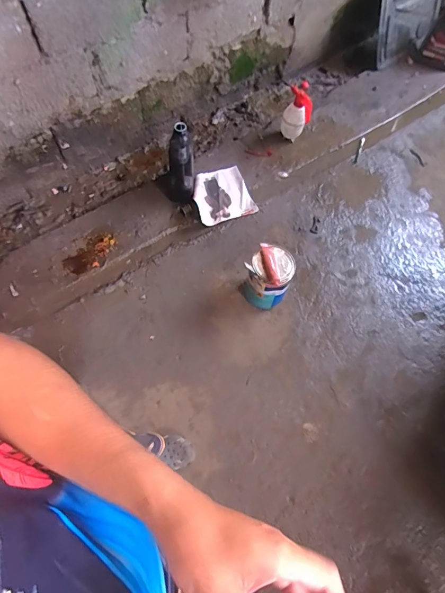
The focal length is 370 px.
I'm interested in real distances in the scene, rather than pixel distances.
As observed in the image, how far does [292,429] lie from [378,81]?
1.766m

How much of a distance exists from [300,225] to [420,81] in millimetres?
1094

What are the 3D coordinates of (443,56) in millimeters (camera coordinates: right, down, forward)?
(1110, -1204, 1881)

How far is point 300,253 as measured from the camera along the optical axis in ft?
5.112

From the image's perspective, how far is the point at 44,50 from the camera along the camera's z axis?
121.9 cm

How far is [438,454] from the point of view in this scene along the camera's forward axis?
1288 millimetres

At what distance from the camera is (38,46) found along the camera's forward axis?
1.202 m

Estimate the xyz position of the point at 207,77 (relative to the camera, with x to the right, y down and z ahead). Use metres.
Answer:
(-0.067, -0.967, 1.654)

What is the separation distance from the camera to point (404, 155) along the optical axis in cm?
175.8

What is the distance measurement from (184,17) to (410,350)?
4.902 ft

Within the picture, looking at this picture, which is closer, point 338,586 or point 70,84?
point 338,586

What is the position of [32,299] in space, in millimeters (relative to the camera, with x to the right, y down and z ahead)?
(-730, 13, 1441)

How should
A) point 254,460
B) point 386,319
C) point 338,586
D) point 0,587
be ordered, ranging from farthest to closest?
point 386,319 → point 254,460 → point 338,586 → point 0,587

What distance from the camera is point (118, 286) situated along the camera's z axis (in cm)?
146.6

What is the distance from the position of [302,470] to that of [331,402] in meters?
0.252

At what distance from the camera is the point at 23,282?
1464 millimetres

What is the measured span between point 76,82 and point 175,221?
60.6 centimetres

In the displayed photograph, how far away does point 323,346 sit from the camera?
1413 mm

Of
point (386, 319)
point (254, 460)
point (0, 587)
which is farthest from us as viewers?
point (386, 319)

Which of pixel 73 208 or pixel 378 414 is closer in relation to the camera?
pixel 378 414

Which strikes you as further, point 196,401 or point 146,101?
point 146,101

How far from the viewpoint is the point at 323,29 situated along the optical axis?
1781 millimetres

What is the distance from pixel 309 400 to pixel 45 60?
1.448 meters
